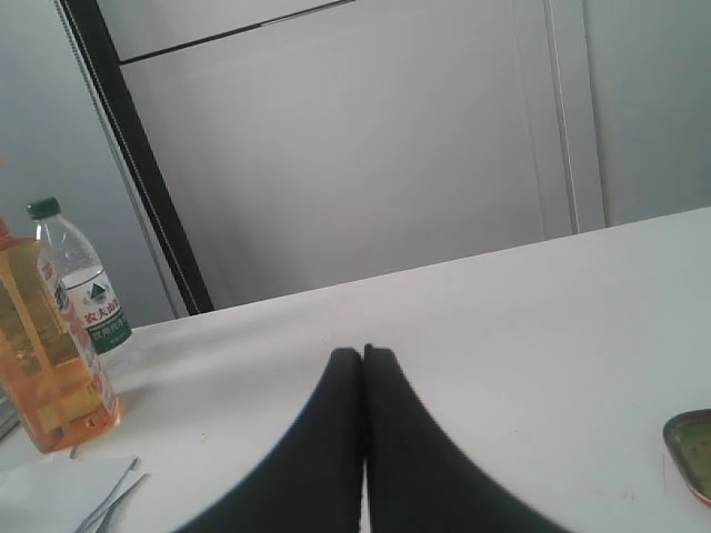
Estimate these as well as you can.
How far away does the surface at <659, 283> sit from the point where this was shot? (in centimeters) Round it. 56 centimeters
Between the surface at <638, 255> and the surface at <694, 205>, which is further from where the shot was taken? The surface at <694, 205>
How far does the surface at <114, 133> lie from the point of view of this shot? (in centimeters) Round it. 108 centimeters
